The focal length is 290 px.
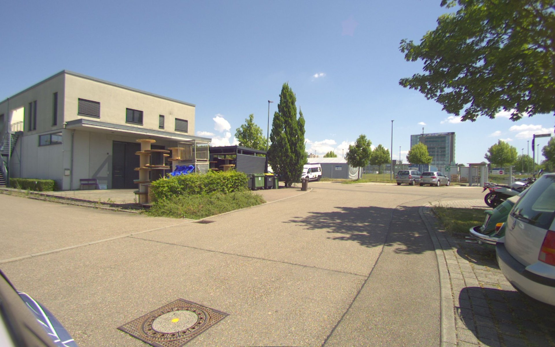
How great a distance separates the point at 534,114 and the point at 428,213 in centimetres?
403

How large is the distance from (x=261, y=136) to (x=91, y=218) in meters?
24.3

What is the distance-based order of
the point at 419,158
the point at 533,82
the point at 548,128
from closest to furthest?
the point at 533,82
the point at 548,128
the point at 419,158

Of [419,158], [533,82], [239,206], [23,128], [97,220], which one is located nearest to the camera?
[533,82]

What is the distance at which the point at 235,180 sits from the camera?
544 inches

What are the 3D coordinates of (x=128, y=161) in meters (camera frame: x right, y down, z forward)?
(-13.47, -0.97, 26.86)

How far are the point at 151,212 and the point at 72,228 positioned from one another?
257 centimetres

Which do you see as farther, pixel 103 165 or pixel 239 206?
pixel 103 165

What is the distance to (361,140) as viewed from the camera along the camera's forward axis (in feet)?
122

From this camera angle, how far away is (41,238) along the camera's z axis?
21.8 ft

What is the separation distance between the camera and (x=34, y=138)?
26394 millimetres

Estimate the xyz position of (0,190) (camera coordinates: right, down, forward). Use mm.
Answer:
(-23022, 1462, 24348)

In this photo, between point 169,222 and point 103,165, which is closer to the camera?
point 169,222

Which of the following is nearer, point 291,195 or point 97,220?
point 97,220

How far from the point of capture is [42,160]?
2494 cm

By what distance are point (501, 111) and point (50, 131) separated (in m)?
29.8

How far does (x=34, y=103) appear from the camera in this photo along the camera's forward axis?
2680 centimetres

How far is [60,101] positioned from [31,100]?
287 inches

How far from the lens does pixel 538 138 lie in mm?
14285

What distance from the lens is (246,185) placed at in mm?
14392

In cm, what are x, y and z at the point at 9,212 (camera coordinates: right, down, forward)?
(-1072, 157, 1171)

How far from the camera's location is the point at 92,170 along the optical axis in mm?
23959

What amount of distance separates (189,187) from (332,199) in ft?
25.2
